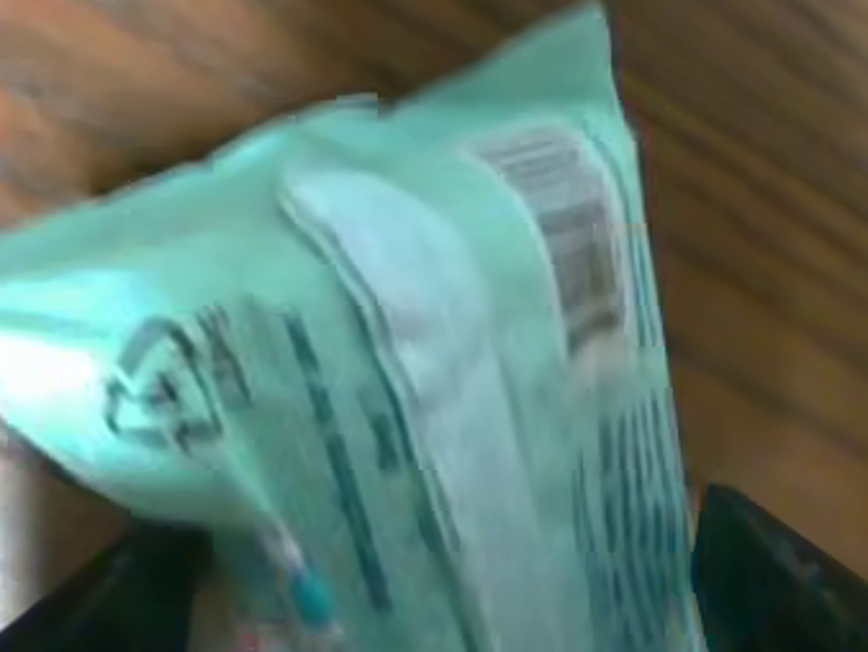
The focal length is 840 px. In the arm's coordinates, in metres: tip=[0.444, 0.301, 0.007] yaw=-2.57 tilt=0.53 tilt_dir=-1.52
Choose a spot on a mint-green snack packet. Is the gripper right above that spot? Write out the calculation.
Mint-green snack packet: pixel (419, 378)
Going straight down, the gripper lands at: (409, 577)
Gap right in the picture ≈ -0.007 m
Gap up in the picture ≈ 0.026 m
Picture right, in the arm's axes = (cos(yaw), sin(yaw)) = (cos(-2.57), sin(-2.57)) = (-0.841, -0.541)
Picture up, in the arm's axes = (-sin(yaw), cos(yaw)) = (0.541, -0.841)
Move = gap right × picture right + gap up × picture up = -0.007 × (-0.841, -0.541) + 0.026 × (0.541, -0.841) = (0.020, -0.018) m
Goal = tip + move = (0.444, 0.301) + (0.020, -0.018) = (0.464, 0.283) m
Length of the move = √(0.020² + (-0.018)²) = 0.027 m
Lined up (within 0.02 m)? 0.027 ≥ 0.02, so no
